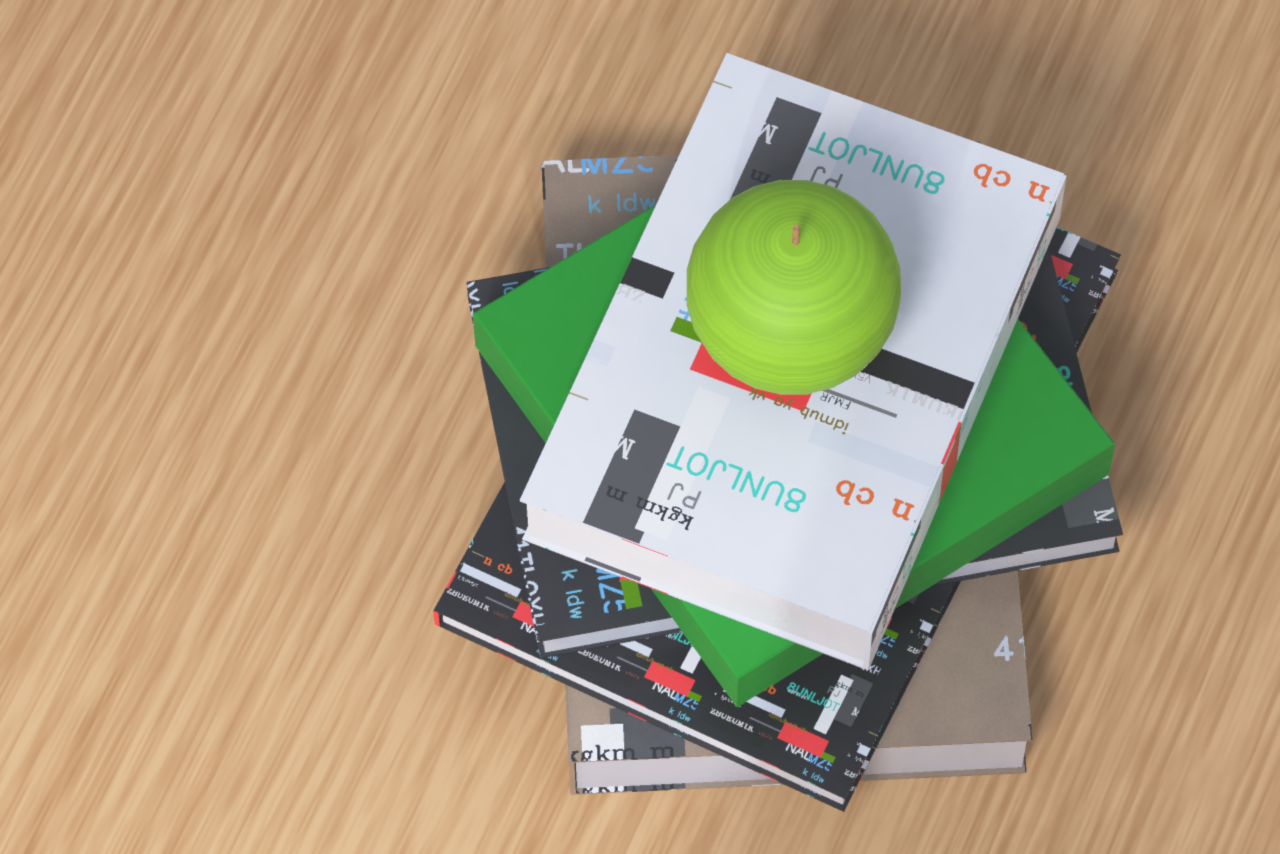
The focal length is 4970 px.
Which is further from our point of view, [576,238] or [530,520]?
[576,238]

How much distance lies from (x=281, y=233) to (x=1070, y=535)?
1.068ft

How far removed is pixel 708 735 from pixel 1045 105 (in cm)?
30.3

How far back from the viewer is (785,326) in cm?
162.5

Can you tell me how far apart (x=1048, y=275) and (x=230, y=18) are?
1.107 ft

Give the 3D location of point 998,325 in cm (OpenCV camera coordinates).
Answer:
(12.2, -3.4, 168.8)

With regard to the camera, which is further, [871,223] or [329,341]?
[329,341]

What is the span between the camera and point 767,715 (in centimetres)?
171.1

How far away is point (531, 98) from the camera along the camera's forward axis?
186.5cm

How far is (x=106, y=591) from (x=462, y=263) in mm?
182

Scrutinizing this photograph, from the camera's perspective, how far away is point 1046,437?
5.599 feet

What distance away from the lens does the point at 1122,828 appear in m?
1.742

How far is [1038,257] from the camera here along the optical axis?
5.644 feet

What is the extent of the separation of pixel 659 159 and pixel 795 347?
0.679ft

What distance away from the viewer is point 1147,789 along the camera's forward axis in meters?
1.748

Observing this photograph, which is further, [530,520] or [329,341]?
[329,341]

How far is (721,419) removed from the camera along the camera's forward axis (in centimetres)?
167.4

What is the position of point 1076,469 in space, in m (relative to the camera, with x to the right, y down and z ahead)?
(0.150, 0.015, 1.704)

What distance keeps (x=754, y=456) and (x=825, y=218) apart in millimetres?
89

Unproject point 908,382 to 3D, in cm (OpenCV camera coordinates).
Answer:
(9.1, -1.5, 167.9)

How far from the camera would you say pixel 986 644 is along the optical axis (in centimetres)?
173.6
